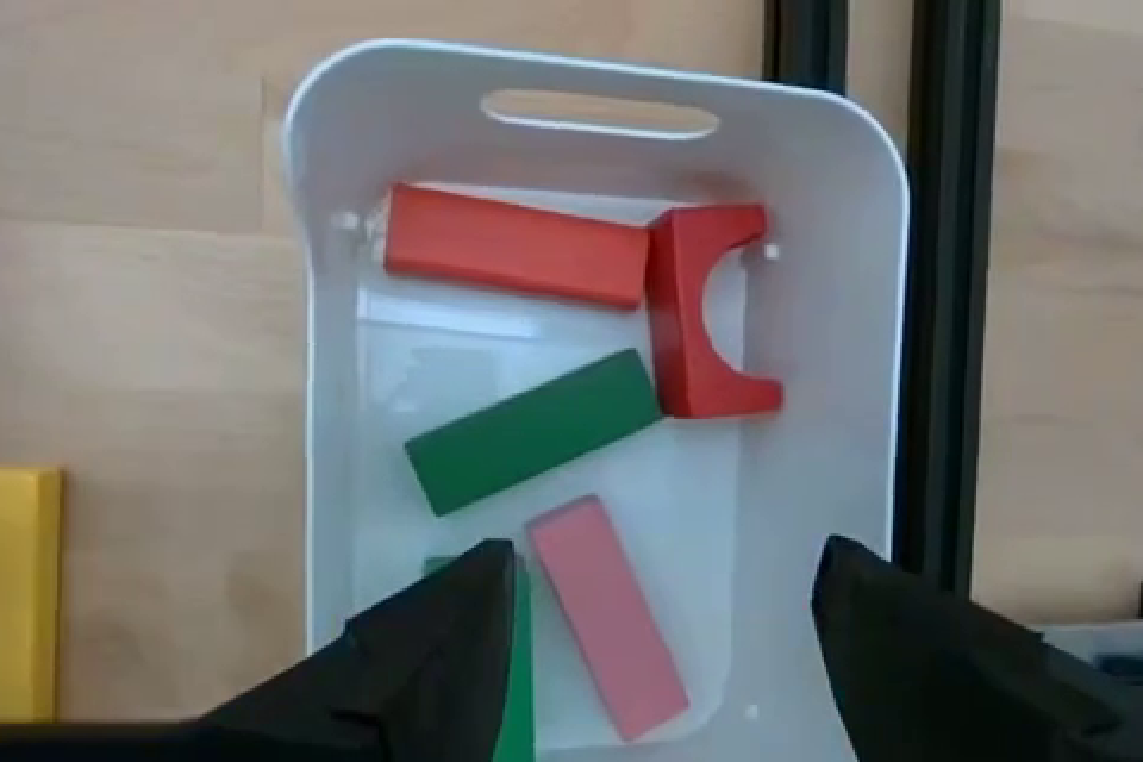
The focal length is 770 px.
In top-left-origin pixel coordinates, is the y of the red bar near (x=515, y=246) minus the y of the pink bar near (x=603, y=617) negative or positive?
negative
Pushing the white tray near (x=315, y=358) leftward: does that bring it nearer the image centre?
no
